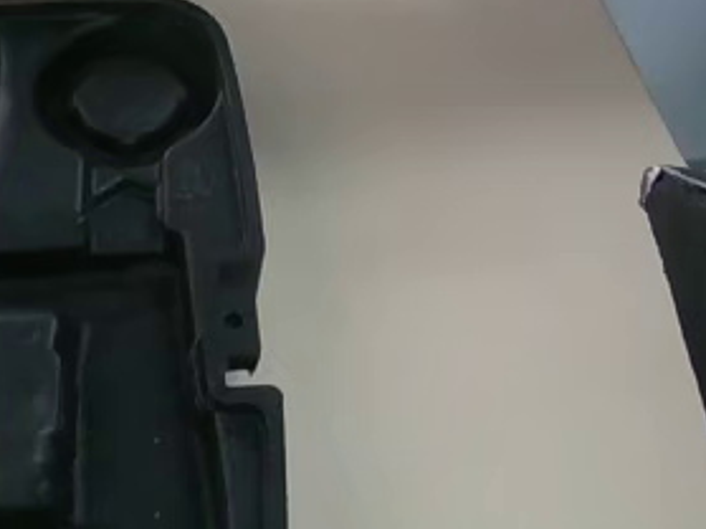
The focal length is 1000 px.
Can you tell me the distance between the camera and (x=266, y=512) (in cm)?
22.8

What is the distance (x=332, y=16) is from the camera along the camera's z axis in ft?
1.129

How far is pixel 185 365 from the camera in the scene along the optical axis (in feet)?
0.848

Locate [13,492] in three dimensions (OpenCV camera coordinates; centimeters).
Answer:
(-7.9, 5.3, 23.2)

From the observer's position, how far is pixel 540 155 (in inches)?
12.52

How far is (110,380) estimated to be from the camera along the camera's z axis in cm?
25.3

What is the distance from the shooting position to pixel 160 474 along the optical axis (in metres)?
0.242

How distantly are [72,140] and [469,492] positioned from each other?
14.6 cm

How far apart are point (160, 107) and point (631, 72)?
15.7 centimetres

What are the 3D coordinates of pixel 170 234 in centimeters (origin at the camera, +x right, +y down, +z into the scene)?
(-5.0, -0.8, 27.1)

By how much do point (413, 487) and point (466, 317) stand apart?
5.1 centimetres

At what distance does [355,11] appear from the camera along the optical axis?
346 mm

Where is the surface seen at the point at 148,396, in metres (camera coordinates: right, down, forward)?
(-0.052, 0.033, 0.252)

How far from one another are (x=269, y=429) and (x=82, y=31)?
0.486 feet

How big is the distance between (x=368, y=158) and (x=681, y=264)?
21.5 centimetres

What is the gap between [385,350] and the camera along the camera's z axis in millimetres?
280

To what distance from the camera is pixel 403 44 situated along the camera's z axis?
13.33 inches

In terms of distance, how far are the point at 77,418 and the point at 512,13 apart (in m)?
0.205
